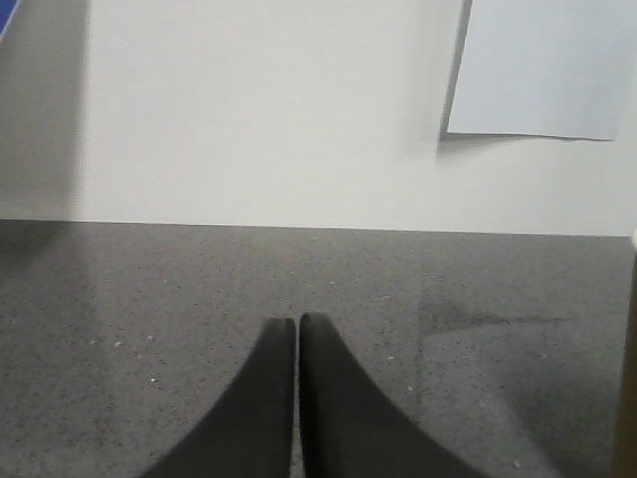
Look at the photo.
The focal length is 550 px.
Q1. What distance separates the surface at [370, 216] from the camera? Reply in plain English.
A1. From the viewpoint of this photo, the surface at [370, 216] is 64.9 centimetres away.

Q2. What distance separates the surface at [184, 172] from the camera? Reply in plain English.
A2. From the viewpoint of this photo, the surface at [184, 172] is 61.8 centimetres away.

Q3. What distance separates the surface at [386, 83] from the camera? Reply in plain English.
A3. From the viewpoint of this photo, the surface at [386, 83] is 60.1 centimetres away.

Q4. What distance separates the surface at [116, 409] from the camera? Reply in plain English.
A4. From the viewpoint of this photo, the surface at [116, 409] is 30.9 centimetres away.

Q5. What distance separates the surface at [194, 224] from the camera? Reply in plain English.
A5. From the viewpoint of this photo, the surface at [194, 224] is 63.6 centimetres away.

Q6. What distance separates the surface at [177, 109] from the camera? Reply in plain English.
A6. From the viewpoint of this photo, the surface at [177, 109] is 59.4 centimetres away.

